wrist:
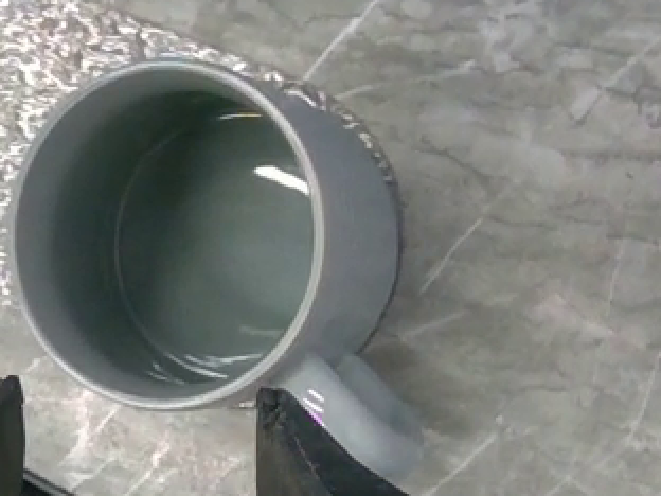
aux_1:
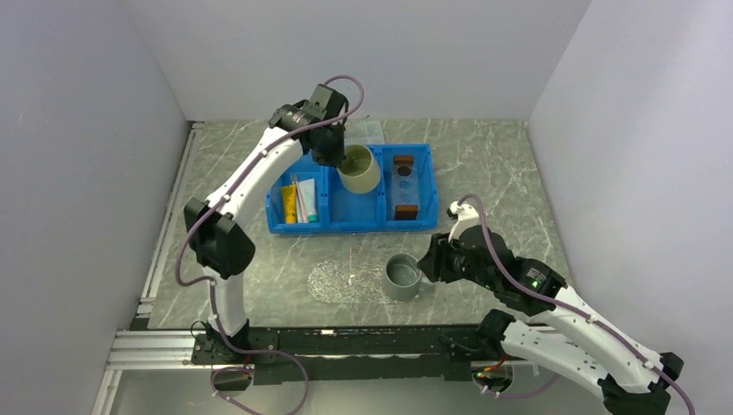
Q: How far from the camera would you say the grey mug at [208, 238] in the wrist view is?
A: Around 0.315m
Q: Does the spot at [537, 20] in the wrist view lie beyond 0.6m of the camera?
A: No
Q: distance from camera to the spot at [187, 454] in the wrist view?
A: Around 0.323m
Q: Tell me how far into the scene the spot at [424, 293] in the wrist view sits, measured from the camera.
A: Around 0.311m
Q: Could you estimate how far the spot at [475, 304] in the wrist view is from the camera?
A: Around 0.308m
